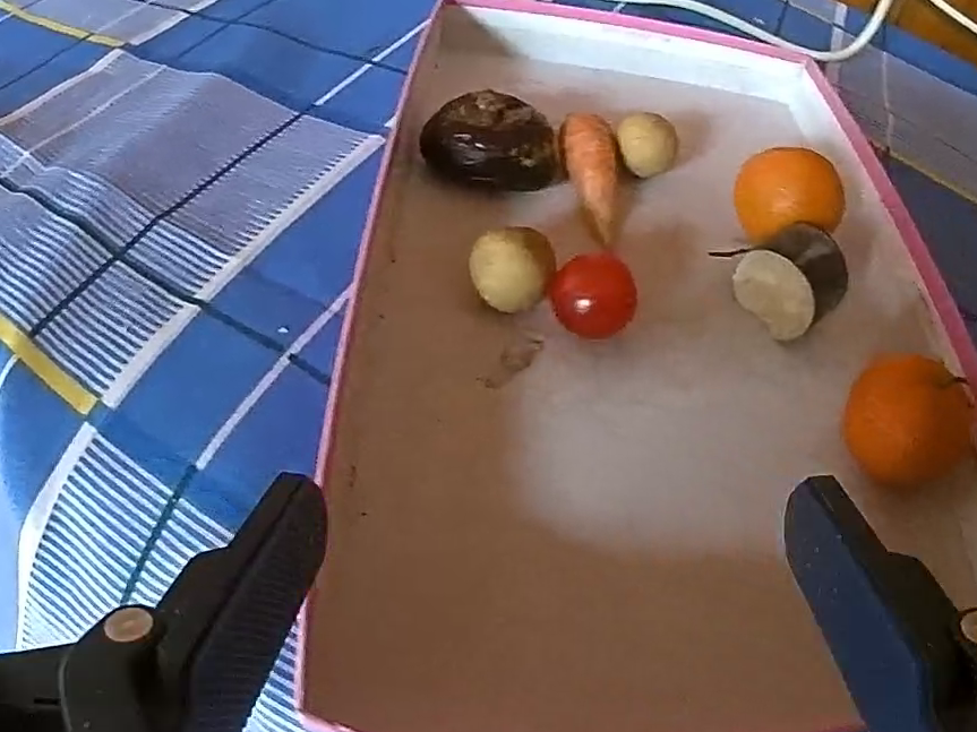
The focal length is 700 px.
Which vertical edge of the frame is the closest one to the blue plaid cloth located at 59,199, left or right?
left
Where should a robot be, right or left of the blue plaid cloth located at 59,199, to pull it away from the side edge of the picture it's nearest?
right
